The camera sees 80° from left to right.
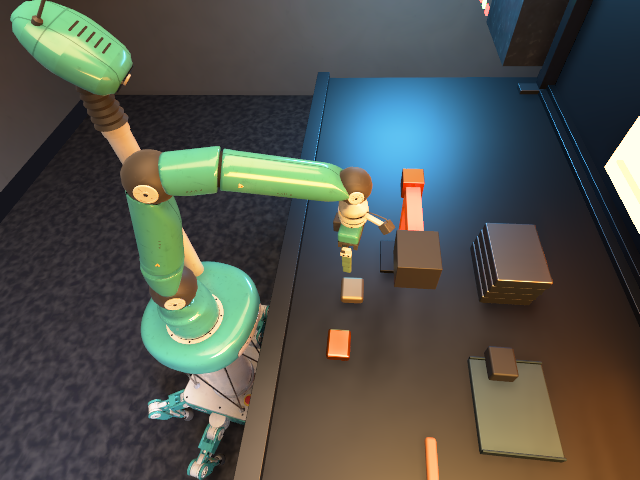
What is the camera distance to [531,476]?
2.768ft

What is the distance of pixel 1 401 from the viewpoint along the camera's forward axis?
1.882 m

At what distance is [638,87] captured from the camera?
3.838 feet

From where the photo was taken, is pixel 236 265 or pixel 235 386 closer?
pixel 235 386

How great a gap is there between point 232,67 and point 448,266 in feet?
9.329

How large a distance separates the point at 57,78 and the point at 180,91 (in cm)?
101.9

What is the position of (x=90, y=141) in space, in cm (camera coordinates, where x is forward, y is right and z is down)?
(317.4, -190.9, -81.9)

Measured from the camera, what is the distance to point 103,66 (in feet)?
2.224

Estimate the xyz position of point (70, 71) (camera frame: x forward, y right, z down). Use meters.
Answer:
(0.655, -0.428, -0.289)

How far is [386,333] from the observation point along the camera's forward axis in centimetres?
107.0

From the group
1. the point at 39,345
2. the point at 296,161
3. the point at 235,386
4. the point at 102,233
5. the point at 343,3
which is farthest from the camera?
the point at 343,3

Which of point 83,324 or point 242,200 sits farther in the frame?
point 242,200

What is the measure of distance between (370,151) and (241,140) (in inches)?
69.78

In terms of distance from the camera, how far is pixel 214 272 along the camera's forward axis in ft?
4.144

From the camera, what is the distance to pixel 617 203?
124.2 centimetres

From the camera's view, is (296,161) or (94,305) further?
(94,305)

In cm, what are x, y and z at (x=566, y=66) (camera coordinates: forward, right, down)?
(160.7, 103.8, -73.0)

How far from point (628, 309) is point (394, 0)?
2.561m

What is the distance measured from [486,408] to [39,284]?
8.256 feet

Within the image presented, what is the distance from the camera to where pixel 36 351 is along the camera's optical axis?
6.678ft

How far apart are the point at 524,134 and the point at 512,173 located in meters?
0.256

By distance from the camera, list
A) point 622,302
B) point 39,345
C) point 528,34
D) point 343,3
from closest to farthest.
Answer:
point 622,302 < point 528,34 < point 39,345 < point 343,3

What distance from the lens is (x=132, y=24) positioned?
10.078 feet
